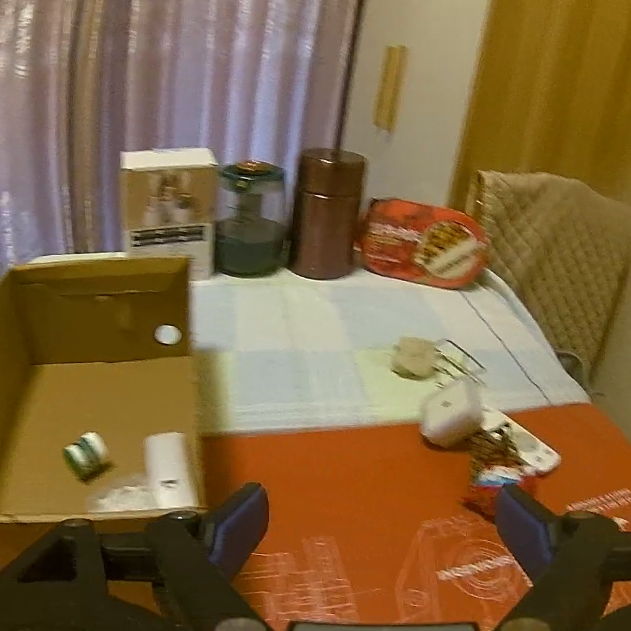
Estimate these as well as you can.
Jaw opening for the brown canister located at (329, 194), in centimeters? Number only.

10.2

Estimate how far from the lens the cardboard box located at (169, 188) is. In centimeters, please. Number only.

58.4

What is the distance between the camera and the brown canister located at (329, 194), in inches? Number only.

27.1

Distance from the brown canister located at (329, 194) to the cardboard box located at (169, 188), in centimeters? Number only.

23.5

